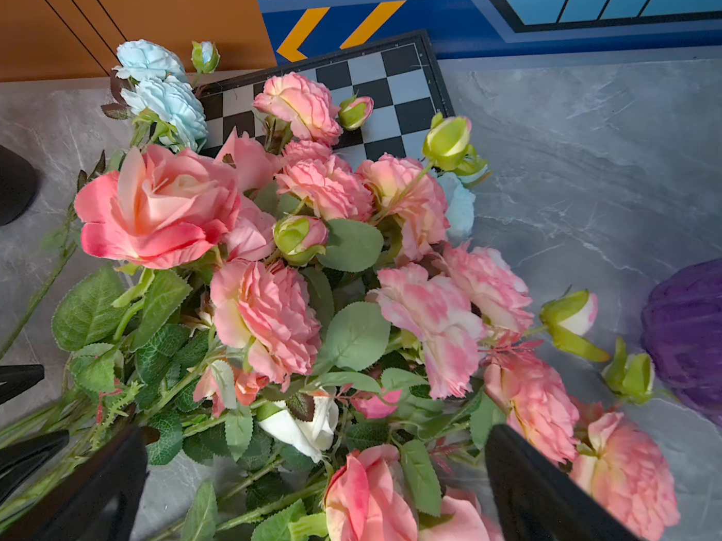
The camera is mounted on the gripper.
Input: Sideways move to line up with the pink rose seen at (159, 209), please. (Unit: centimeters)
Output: Estimate: 7 centimeters to the left.
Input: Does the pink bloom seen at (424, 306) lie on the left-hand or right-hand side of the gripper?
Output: I'm going with right.
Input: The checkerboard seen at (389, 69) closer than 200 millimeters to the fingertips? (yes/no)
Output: no
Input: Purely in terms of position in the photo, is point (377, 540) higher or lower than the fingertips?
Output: In the photo, point (377, 540) appears lower than the fingertips.
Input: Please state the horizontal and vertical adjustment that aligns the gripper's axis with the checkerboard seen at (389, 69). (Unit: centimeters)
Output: Go 7 centimeters to the right and 8 centimeters up.
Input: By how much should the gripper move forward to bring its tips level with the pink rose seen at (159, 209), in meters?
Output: Looks like 0.07 meters.
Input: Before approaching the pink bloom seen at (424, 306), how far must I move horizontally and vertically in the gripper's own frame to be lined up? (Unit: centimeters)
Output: The in-plane displacement from the gripper axis to the pink bloom seen at (424, 306) amounts to 6 centimeters to the right and 2 centimeters down.
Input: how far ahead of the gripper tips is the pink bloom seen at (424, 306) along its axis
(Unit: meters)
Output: Roughly 0.09 meters.
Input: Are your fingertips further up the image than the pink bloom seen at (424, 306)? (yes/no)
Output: No.
